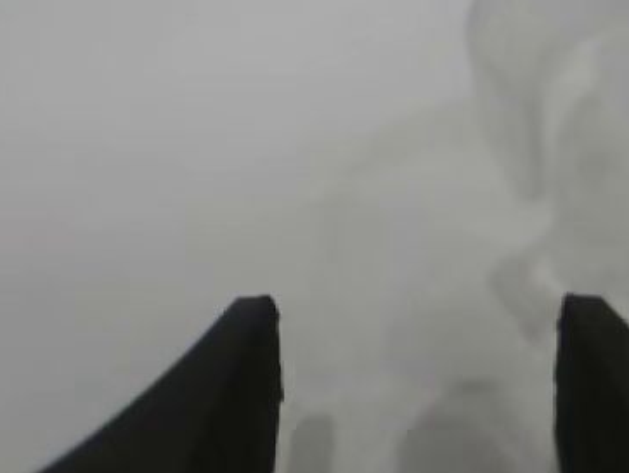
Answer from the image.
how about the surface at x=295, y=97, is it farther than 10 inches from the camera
no

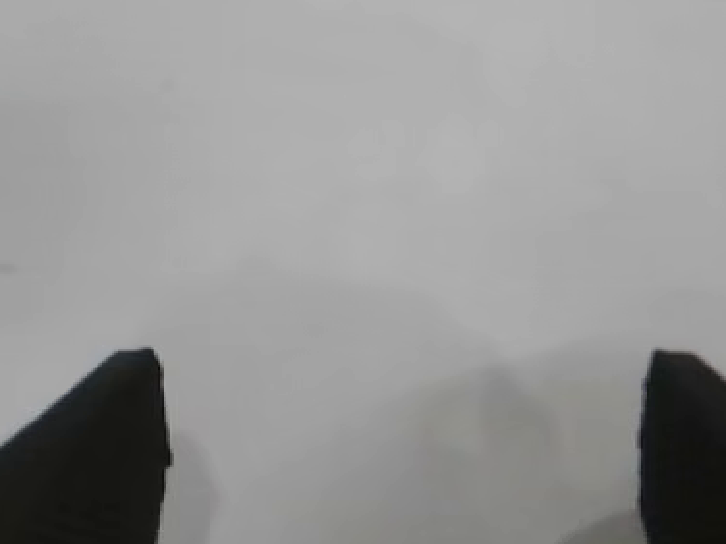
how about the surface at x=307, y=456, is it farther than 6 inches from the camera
yes

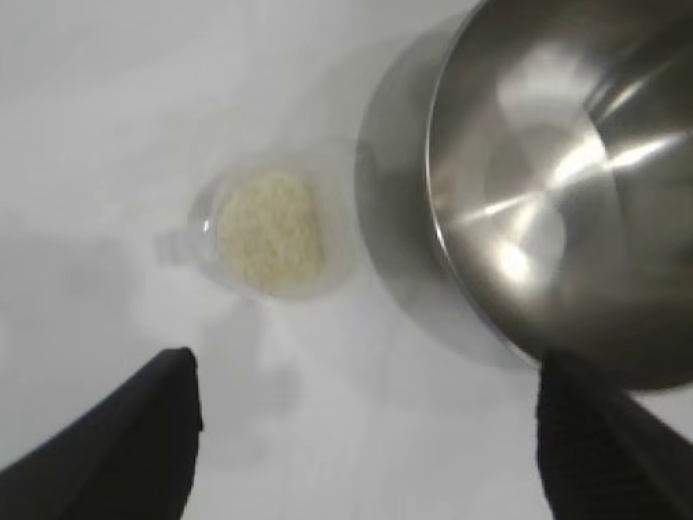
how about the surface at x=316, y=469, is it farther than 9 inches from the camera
yes

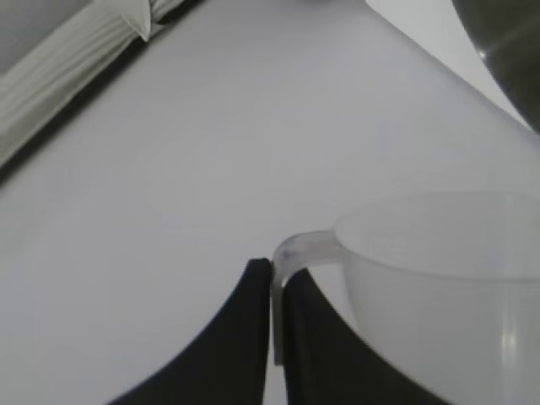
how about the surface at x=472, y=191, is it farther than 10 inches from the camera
yes

